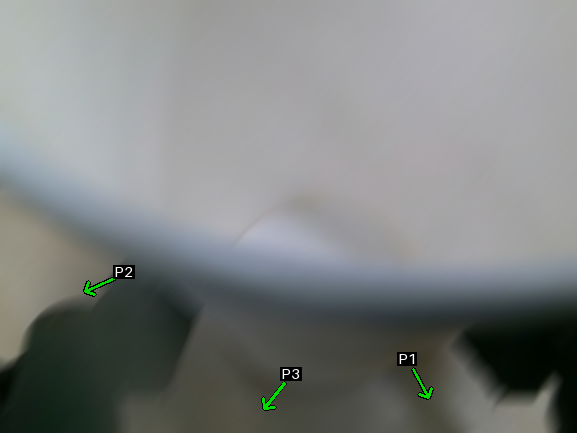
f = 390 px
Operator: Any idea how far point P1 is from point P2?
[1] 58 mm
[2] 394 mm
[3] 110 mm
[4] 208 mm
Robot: 3
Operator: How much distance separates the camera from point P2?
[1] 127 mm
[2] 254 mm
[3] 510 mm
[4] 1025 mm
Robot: 1
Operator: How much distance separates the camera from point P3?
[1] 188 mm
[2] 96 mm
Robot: 2
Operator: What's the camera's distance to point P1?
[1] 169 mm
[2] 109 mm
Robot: 2
